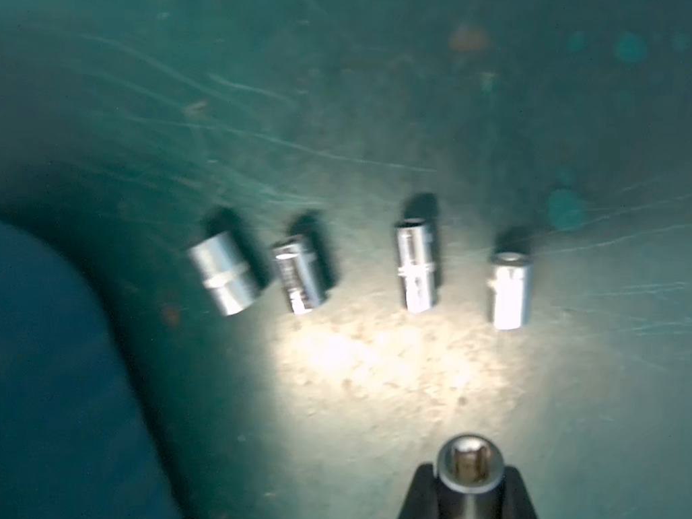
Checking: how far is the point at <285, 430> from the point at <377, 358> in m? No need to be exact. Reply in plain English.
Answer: About 0.05 m apart.
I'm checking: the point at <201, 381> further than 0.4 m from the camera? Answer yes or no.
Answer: no
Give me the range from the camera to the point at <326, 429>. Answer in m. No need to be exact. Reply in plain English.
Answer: 0.17 m from the camera.
